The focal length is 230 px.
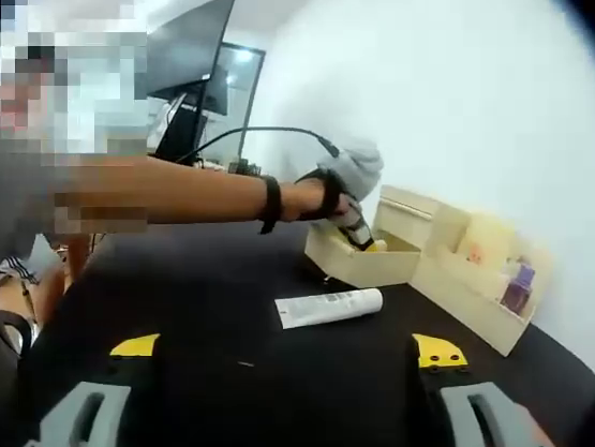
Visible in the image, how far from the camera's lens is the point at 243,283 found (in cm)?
25.2

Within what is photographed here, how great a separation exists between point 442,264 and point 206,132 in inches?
103.04

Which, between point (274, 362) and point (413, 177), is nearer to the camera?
point (274, 362)

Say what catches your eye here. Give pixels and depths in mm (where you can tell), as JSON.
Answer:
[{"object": "black table", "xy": [217, 300], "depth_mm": 207}, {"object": "open drawer", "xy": [361, 259], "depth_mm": 280}, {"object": "white cosmetic tube", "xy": [329, 306], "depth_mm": 216}, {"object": "monitor", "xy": [190, 48]}, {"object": "wooden organiser", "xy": [485, 279]}]

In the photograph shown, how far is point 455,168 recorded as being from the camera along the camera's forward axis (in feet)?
1.492

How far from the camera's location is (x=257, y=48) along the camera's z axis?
2.095m

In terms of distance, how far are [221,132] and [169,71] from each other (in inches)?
74.68

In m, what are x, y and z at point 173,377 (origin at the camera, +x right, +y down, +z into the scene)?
(-0.081, 0.101, 0.107)

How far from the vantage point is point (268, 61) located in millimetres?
2020

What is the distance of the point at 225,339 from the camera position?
0.524ft

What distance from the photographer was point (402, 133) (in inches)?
24.02

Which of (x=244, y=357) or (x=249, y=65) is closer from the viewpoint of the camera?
(x=244, y=357)

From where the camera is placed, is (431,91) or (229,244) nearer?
(229,244)

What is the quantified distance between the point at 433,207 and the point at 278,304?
273 mm

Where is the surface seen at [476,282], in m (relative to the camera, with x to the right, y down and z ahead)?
(0.286, 0.088, 0.269)

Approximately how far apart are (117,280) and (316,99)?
1.207 meters

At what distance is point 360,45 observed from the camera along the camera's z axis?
76.1 cm

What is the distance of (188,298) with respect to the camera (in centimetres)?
19.7
